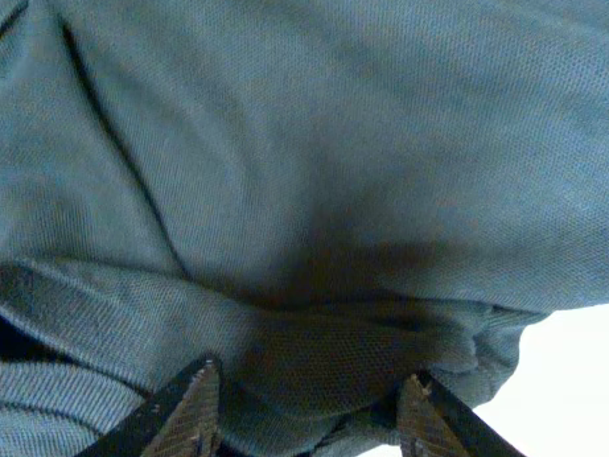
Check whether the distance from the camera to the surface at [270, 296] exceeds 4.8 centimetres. yes
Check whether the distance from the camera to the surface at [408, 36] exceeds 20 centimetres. no
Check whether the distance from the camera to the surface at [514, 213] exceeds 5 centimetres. yes
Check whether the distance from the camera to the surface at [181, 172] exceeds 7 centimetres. yes
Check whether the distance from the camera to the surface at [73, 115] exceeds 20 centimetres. no
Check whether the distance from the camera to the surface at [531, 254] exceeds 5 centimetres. yes
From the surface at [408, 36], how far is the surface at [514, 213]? Somewhere around 5.1 centimetres.
